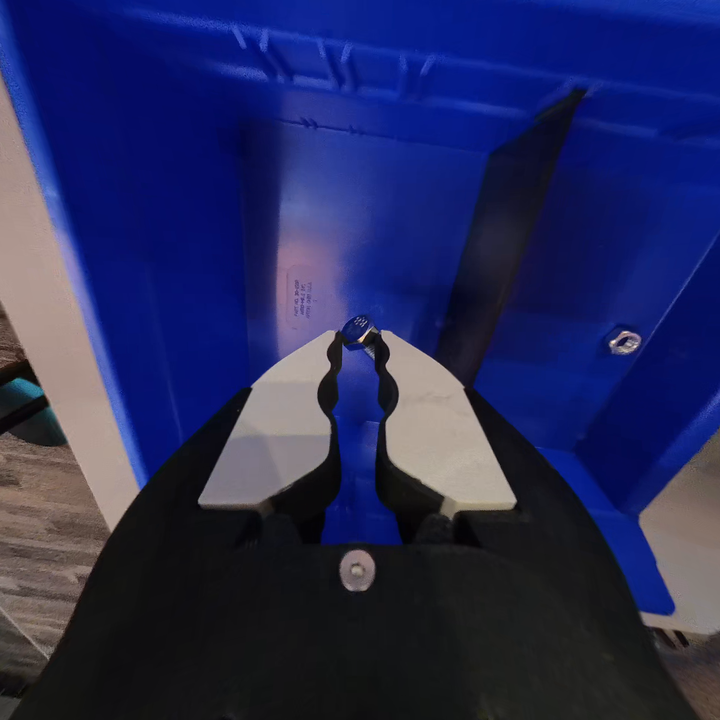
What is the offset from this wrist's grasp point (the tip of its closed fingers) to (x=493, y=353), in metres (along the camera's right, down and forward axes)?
(0.091, 0.006, 0.063)

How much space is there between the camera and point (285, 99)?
0.125 meters

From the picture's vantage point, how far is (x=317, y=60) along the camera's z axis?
92mm

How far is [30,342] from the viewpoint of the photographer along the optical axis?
9.20 inches

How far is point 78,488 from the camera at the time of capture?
153.5cm

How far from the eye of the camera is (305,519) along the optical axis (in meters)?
0.073

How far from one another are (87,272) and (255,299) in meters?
0.106

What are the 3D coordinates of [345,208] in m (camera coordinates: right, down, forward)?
(-0.008, -0.086, 0.171)

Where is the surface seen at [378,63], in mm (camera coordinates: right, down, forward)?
(6, -87, 89)

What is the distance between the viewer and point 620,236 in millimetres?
167

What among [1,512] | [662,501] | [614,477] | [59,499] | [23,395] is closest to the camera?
[614,477]

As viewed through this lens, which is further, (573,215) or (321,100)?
(573,215)

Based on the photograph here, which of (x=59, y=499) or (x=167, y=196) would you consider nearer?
(x=167, y=196)

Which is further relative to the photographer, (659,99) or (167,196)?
(167,196)

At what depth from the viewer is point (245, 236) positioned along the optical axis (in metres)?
0.182

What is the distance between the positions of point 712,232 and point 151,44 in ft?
0.872

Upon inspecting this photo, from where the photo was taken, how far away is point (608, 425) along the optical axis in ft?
0.702

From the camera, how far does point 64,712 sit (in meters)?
0.037

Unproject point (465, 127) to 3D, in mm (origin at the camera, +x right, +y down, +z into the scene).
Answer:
(44, -96, 125)

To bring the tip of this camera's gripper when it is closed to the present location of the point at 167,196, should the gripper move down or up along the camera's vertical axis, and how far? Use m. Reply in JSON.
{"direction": "up", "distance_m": 0.055}

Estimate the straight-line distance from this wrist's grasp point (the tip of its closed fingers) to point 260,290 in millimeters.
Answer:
92

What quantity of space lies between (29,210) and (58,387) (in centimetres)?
14.1

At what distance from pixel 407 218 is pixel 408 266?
0.026m

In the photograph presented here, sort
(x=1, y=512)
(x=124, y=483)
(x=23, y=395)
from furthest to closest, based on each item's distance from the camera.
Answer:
(x=1, y=512), (x=23, y=395), (x=124, y=483)

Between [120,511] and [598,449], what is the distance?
1.511 feet

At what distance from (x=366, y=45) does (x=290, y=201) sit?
0.328 ft

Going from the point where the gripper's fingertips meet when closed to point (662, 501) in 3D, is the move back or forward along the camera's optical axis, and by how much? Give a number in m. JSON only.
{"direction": "forward", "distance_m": 0.115}
